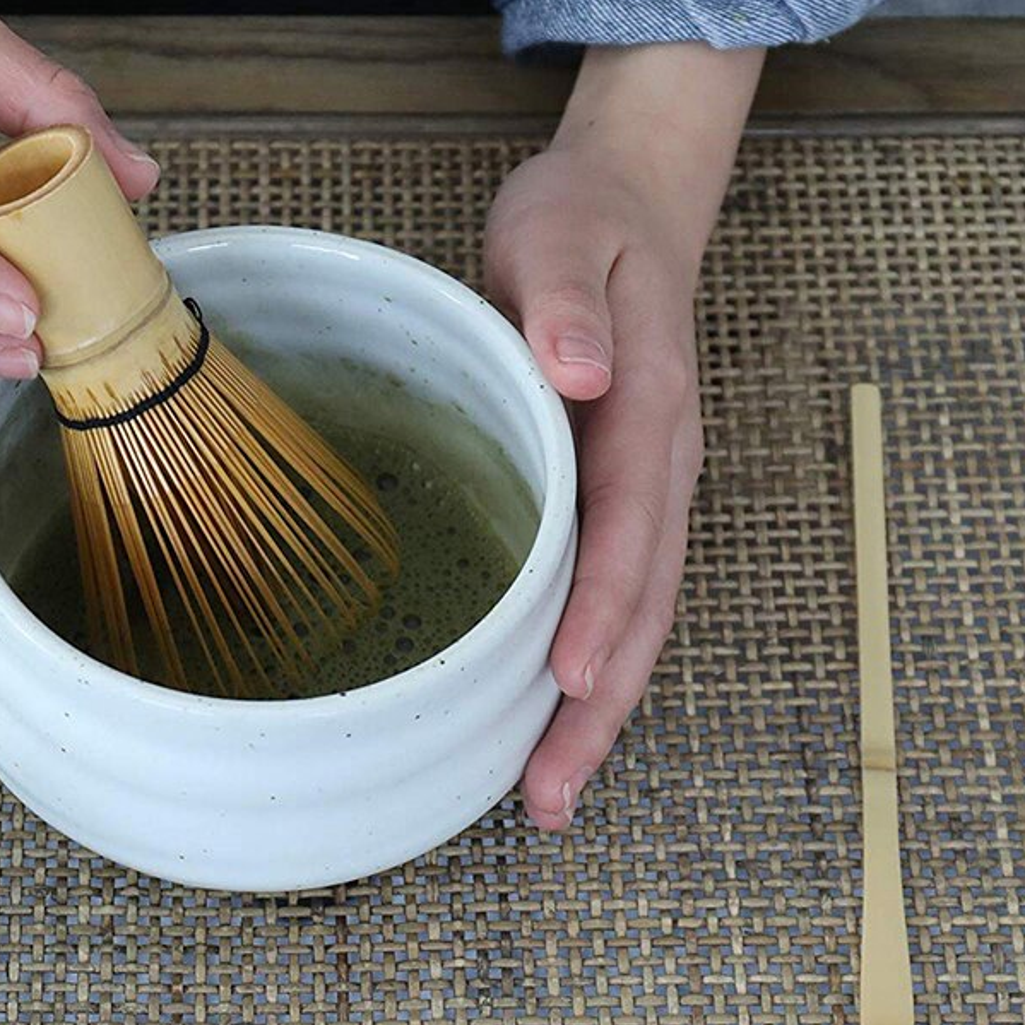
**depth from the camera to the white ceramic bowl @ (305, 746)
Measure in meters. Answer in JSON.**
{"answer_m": 0.534}

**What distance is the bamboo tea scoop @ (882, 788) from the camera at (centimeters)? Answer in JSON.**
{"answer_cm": 61.0}

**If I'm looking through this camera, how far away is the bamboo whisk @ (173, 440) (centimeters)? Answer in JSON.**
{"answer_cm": 56.5}

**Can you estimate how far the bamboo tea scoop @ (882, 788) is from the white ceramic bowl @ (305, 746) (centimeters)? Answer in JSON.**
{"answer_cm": 14.2}

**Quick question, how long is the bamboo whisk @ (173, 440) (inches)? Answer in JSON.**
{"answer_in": 4.4}

